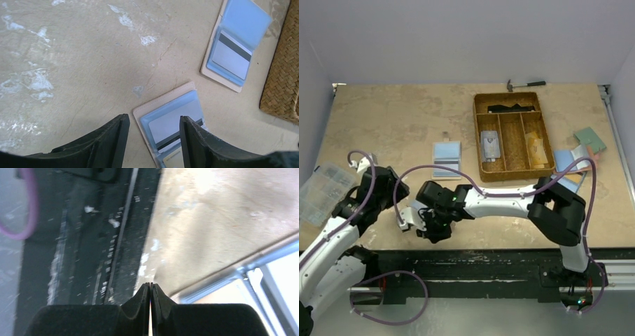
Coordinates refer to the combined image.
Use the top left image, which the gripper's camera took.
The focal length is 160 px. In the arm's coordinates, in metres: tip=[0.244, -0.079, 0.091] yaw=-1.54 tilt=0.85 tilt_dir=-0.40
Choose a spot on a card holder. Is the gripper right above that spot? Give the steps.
Card holder: at (145, 117)
Going straight down, the gripper lands at: (130, 104)
Gap right in the image: about 0.017 m
Gap up in the image: about -0.017 m
Image right, in the arm's axes = (cos(yaw), sin(yaw)) = (cos(-1.54), sin(-1.54)) = (0.031, -1.000)
Image up, in the arm's axes = (-sin(yaw), cos(yaw)) = (1.000, 0.031)
Move = gap right * image right + gap up * image up = 0.017 * (0.031, -1.000) + (-0.017) * (1.000, 0.031) = (-0.016, -0.018) m
Goal = tip + move = (0.244, -0.079) + (-0.016, -0.018) = (0.228, -0.097) m
Length of the move = sqrt((-0.016)^2 + (-0.018)^2) = 0.024 m
Lined up (within 0.02 m)? 0.024 >= 0.02, so no
